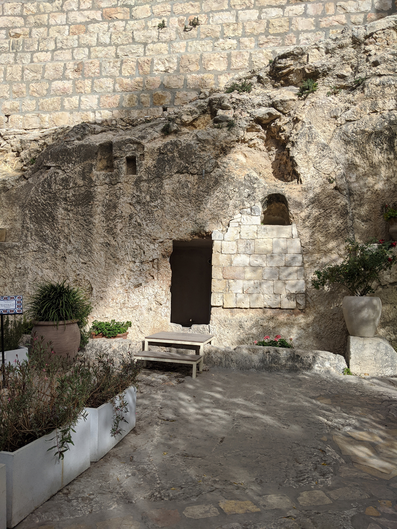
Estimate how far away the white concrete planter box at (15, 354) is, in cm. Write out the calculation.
Endpoints: (0, 361), (28, 351)
True size ≈ 36.7 cm
Size in the image = sqrt((28 - 0)^2 + (361 - 351)^2) = 30 px
Focal length ≈ 360 px
Distance from the camera = focal length * true size / size in the image = 360 * 36.7 / 30 = 440.4 cm
